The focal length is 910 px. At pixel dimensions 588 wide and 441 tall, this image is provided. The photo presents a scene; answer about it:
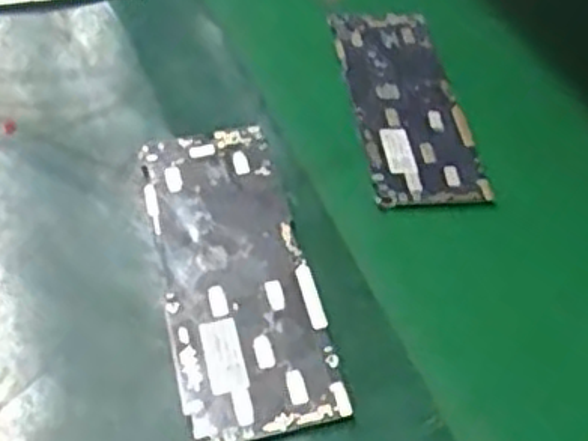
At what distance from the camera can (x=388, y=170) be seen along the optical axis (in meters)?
0.343

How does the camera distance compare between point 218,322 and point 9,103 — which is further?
point 9,103

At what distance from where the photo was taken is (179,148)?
13.02 inches

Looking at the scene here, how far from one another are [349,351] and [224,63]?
153 mm

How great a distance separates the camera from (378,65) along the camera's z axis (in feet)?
1.286

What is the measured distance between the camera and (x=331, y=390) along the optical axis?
0.844ft

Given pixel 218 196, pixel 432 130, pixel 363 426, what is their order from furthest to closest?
pixel 432 130 > pixel 218 196 > pixel 363 426

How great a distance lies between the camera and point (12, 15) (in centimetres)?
39.5

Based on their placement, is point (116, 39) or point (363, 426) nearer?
point (363, 426)

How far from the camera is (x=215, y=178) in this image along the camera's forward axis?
12.58 inches

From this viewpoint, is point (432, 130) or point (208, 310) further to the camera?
point (432, 130)

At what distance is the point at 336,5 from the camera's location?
413 millimetres

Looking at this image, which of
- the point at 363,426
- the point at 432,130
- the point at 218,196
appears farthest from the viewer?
the point at 432,130

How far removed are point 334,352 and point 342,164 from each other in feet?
0.313

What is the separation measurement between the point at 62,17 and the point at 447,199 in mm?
184

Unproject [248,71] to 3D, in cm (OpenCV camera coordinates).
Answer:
(-1.8, -6.0, 37.3)

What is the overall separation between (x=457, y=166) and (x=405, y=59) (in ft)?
0.242

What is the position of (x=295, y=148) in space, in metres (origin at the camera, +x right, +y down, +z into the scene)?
(0.001, -0.027, 0.340)

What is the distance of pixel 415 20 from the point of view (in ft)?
1.368

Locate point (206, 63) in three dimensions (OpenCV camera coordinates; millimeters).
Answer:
(-35, -63, 374)

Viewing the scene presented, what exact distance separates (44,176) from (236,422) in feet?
0.439

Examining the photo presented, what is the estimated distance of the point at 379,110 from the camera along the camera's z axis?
368 mm
